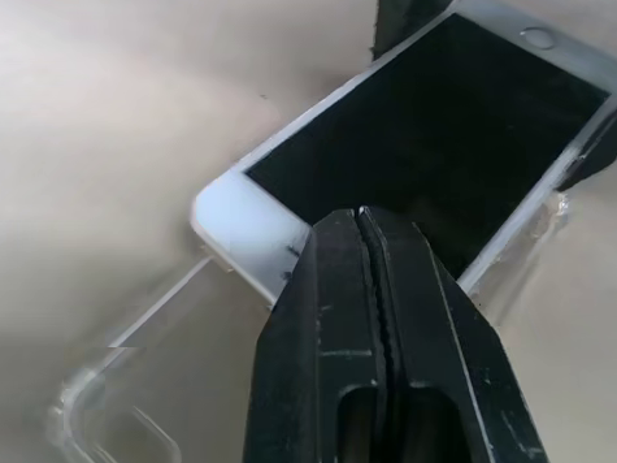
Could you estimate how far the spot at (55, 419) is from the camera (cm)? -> Around 10.0 centimetres.
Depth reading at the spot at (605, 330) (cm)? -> That's 11.7 centimetres.
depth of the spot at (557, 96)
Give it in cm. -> Close to 13.3 centimetres.
